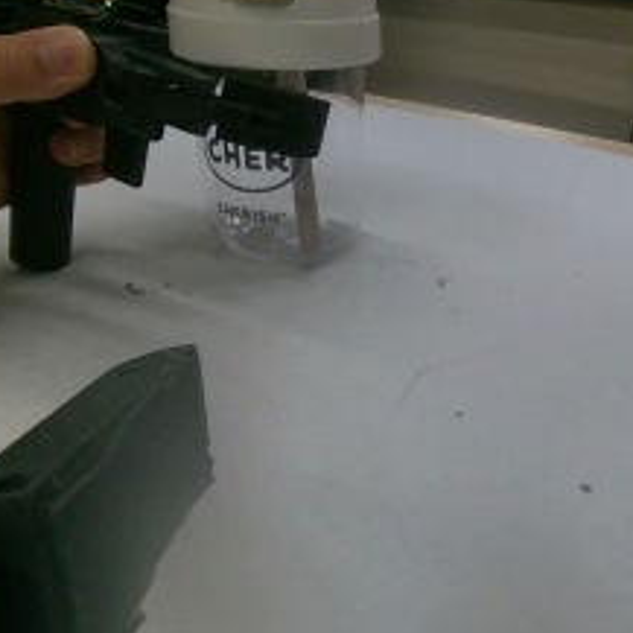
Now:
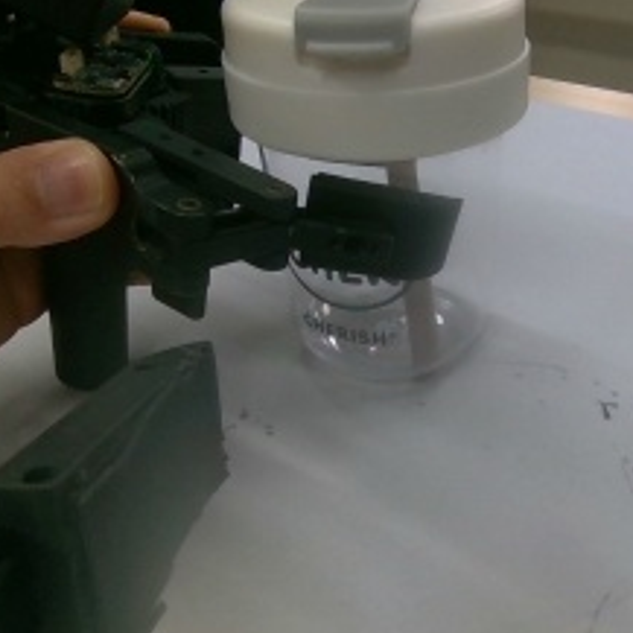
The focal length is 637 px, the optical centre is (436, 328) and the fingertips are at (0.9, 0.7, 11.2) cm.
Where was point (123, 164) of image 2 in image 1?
[101, 43]
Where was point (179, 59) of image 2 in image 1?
[126, 17]
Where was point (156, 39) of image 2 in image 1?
[109, 5]
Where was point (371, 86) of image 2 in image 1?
[268, 16]
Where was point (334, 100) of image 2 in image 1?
[243, 25]
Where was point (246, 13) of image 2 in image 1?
out of view
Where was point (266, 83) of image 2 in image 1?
[198, 14]
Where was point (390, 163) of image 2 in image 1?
[280, 74]
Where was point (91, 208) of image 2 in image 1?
[78, 71]
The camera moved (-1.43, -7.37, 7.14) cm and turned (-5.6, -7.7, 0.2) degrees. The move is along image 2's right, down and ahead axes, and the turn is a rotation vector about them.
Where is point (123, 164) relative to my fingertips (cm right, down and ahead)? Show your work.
Match in image 1: (101, 43)
Lens distortion: small
Without the rotation = (101, 43) rotated by (5.6, 7.7, -0.2) degrees = (190, -14)
Parallax in y = -14 - 164 = -178 px
Pixels from centre = -14 - 328 = -342 px
Depth = (focal length · move down - pixels from centre · move ahead) / parallax = (637 · (-7.37) - (-342) · 7.14) / (-178) = (-4694.69 - (-2441.88)) / (-178) = -2252.81 / (-178) = 12.7 cm
Right of the camera = (x - centre x) · depth / focal length = (123 - 436) · 12.7 / 637 = -6.2 cm
Down from the camera = (y - centre y) · depth / focal length = (164 - 328) · 12.7 / 637 = -3.3 cm
From the fingertips = (right, down, depth) - fingertips = (-6.2, -3.3, 12.7) - (0.9, 0.7, 11.2) = (-7.1, -4.0, 1.5) cm
Between the fingers? no
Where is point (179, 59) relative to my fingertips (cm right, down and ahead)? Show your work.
Match in image 1: (126, 17)
Lens distortion: small
Without the rotation = (126, 17) rotated by (5.6, 7.7, -0.2) degrees = (212, -43)
Parallax in y = -43 - 59 = -102 px
Pixels from centre = -43 - 328 = -371 px
Depth = (focal length · move down - pixels from centre · move ahead) / parallax = (637 · (-7.37) - (-371) · 7.14) / (-102) = (-4694.69 - (-2648.94)) / (-102) = -2045.75 / (-102) = 20.1 cm
Right of the camera = (x - centre x) · depth / focal length = (179 - 436) · 20.1 / 637 = -8.1 cm
Down from the camera = (y - centre y) · depth / focal length = (59 - 328) · 20.1 / 637 = -8.5 cm
From the fingertips = (right, down, depth) - fingertips = (-8.1, -8.5, 20.1) - (0.9, 0.7, 11.2) = (-9.0, -9.2, 8.9) cm
Between the fingers? no
